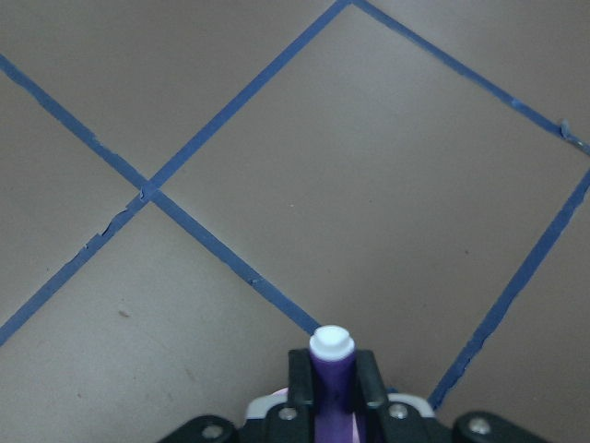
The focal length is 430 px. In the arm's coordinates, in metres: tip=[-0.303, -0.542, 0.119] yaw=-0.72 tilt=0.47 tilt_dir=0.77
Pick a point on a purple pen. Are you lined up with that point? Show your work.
Purple pen: at (330, 343)
Going straight down, the gripper lands at: (330, 376)
Offset right in the picture ~ -0.002 m
Offset up in the picture ~ 0.010 m
Picture right, in the arm's axes = (cos(yaw), sin(yaw)) = (cos(-0.72), sin(-0.72)) = (0.752, -0.659)
Picture up, in the arm's axes = (-sin(yaw), cos(yaw)) = (0.659, 0.752)
Move = offset right * picture right + offset up * picture up = -0.002 * (0.752, -0.659) + 0.010 * (0.659, 0.752) = (0.005, 0.009) m
New position = tip + move = (-0.303, -0.542) + (0.005, 0.009) = (-0.298, -0.533) m
Distance to move = sqrt(0.005**2 + 0.009**2) = 0.010 m
Lined up (within 0.02 m)? 0.010 < 0.02, so yes
